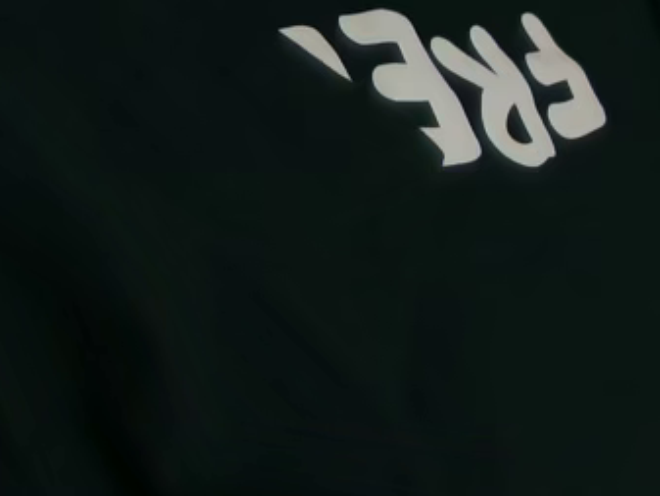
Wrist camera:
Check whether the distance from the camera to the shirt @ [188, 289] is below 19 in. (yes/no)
yes
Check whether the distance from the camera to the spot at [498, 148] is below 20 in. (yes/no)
yes
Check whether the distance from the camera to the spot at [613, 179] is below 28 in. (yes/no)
yes
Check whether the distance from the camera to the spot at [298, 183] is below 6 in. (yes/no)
no
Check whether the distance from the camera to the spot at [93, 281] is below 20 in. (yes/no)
yes
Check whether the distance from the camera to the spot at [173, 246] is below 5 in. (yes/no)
no
